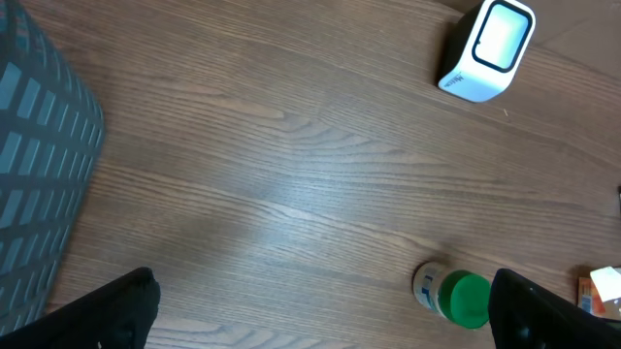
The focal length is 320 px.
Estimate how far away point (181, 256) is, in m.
0.38
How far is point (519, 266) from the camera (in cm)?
50.2
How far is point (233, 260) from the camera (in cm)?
39.7
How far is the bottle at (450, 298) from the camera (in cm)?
38.9
